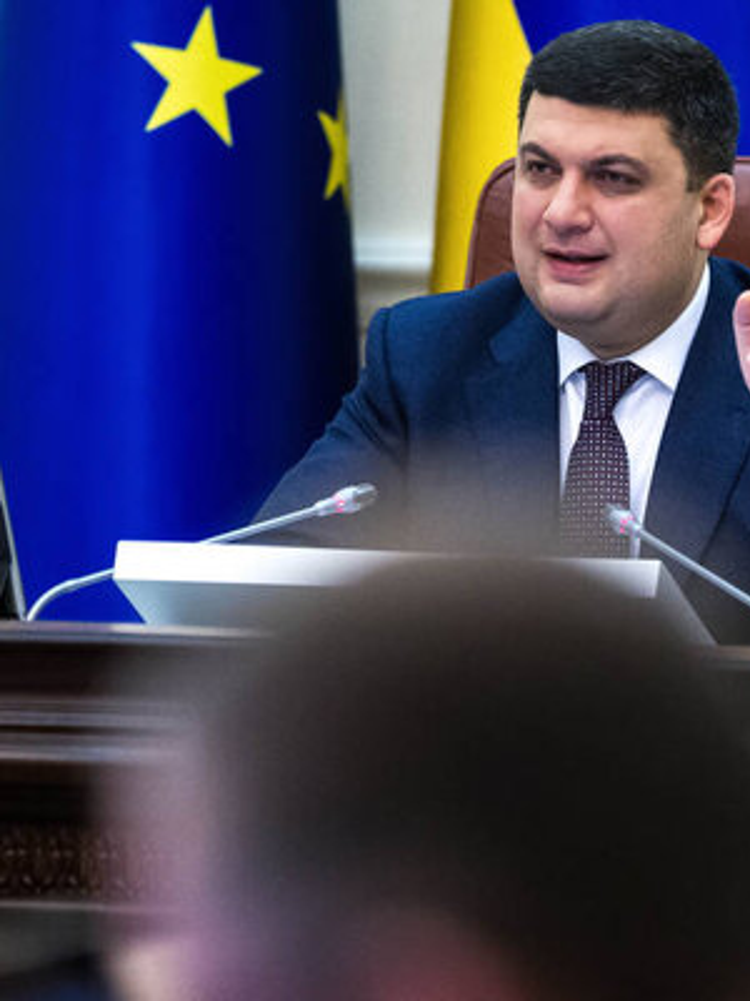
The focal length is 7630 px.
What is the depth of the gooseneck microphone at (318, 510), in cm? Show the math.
Opposite edges: (28, 608), (377, 489)
Actual size parallel to the image plane ≈ 27.1 cm
Apparent size = √((377 − 28)² + (608 − 489)²) = 369 px
Depth = focal length × actual size ÷ apparent size = 7630 × 27.1 ÷ 369 = 560.4 cm
